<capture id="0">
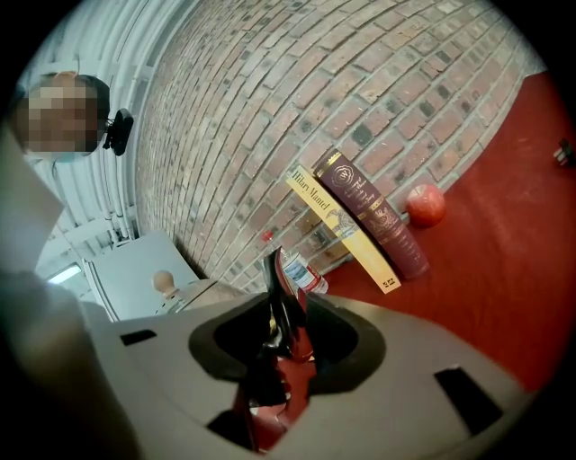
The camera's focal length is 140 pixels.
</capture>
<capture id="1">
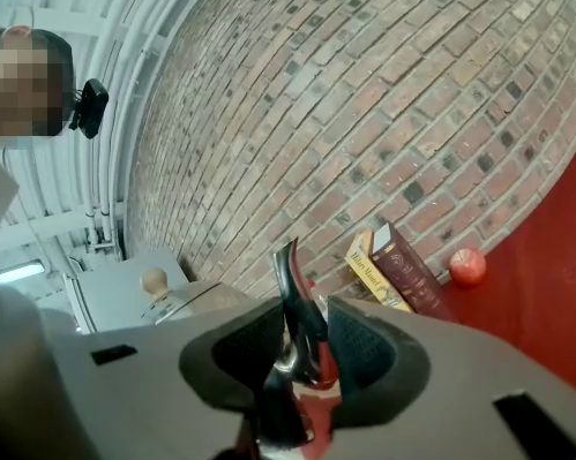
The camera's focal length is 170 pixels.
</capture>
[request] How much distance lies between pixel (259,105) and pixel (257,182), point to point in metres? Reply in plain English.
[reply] The distance separating pixel (259,105) and pixel (257,182) is roughly 0.242 m.
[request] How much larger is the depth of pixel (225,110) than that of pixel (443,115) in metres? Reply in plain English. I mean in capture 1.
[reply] Pixel (225,110) is more remote from the camera than pixel (443,115) by 0.287 m.
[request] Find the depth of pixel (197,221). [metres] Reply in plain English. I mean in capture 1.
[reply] The picture puts pixel (197,221) at a depth of 0.769 m.
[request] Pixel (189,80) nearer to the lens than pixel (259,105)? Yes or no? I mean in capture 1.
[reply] no
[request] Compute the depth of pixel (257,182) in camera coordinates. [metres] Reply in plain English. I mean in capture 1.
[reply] Pixel (257,182) has a depth from the camera of 0.533 m.
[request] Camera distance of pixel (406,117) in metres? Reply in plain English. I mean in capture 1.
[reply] Pixel (406,117) lies at roughly 0.282 m from the camera.
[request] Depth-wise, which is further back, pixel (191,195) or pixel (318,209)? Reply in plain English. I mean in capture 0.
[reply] Checking pixel (191,195) against pixel (318,209), the farther from the camera turns out to be pixel (191,195).
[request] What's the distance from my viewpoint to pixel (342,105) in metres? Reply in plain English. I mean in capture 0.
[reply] From where the picture was taken, pixel (342,105) is about 0.238 m away.
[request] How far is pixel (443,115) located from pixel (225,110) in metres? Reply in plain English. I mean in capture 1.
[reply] In the real scene, pixel (443,115) and pixel (225,110) are separated by 0.654 m, point to point.
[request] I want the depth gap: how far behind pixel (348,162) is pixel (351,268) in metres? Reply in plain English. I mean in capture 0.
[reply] Relative to the camera, pixel (351,268) is deeper than pixel (348,162) by 0.176 m.
